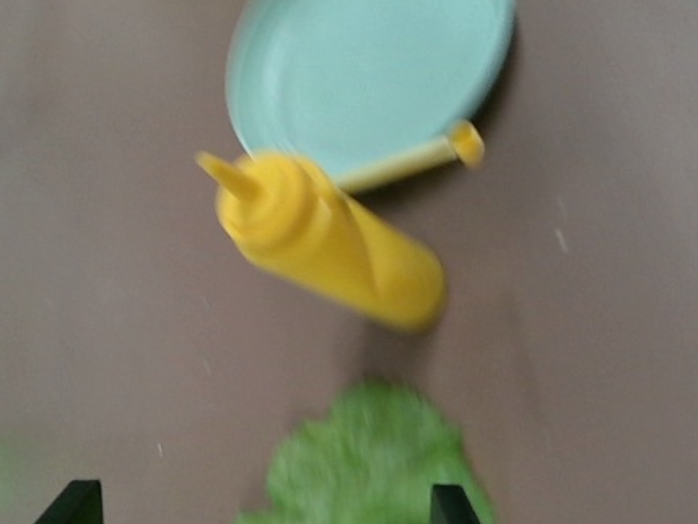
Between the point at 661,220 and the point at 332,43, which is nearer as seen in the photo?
the point at 661,220

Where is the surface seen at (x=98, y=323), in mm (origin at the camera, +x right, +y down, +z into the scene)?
(-201, 49, 493)

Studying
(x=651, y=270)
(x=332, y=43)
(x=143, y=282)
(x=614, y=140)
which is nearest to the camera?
(x=651, y=270)

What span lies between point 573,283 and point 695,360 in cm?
6.3

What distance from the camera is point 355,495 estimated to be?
337mm

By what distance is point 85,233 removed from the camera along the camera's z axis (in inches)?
20.76

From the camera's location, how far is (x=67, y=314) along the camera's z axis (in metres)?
0.514

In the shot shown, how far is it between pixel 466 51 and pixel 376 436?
0.752 ft

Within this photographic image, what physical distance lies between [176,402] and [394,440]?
0.172m

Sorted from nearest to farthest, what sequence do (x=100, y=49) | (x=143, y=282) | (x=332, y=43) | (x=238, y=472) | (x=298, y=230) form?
1. (x=298, y=230)
2. (x=238, y=472)
3. (x=332, y=43)
4. (x=143, y=282)
5. (x=100, y=49)

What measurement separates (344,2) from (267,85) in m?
0.077

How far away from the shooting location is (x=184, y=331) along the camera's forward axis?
1.457 ft

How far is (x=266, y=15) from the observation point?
45.5cm

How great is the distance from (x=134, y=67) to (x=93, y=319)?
0.744ft

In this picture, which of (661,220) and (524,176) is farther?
(524,176)

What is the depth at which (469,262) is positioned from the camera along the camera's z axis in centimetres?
35.1

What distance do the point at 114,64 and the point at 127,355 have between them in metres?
0.275

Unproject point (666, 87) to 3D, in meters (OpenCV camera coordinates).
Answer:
(0.158, -0.087, 0.323)

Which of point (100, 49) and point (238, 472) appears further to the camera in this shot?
point (100, 49)

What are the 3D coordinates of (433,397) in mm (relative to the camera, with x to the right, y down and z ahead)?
(45, 74, 342)

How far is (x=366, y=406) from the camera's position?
1.159ft

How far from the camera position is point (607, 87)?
337mm

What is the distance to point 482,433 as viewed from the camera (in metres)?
0.324
